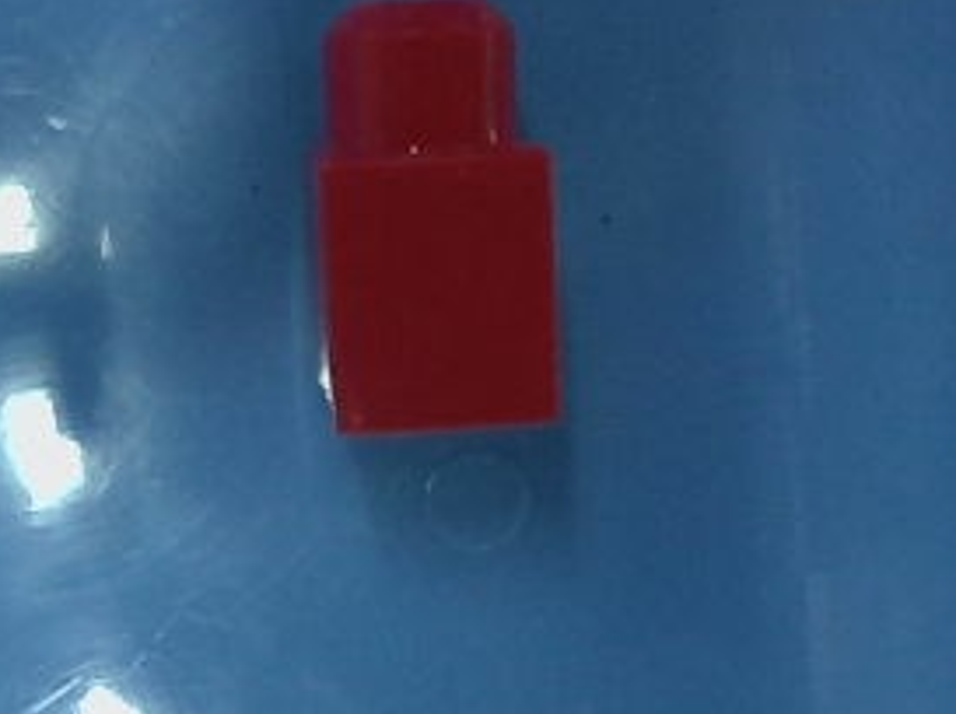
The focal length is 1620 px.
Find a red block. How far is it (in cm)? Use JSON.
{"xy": [439, 264], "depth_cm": 21.4}
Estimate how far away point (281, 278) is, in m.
0.244
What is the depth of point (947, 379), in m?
0.253
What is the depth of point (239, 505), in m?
0.250
